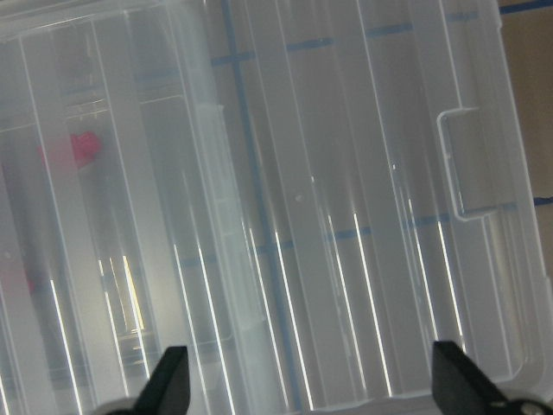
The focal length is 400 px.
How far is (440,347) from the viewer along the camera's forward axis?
140 millimetres

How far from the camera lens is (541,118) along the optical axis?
488mm

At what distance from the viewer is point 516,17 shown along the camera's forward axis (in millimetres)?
483

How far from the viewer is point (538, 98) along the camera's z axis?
487 mm

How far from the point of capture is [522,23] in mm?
484

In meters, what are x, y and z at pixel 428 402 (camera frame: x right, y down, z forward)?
(0.140, 0.182, 0.374)

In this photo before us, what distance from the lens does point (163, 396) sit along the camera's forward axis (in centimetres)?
11.5

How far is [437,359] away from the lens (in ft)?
0.461

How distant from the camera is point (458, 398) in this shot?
0.406 feet

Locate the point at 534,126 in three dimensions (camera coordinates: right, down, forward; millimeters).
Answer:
(313, -99, 489)

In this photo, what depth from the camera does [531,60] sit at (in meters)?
0.486
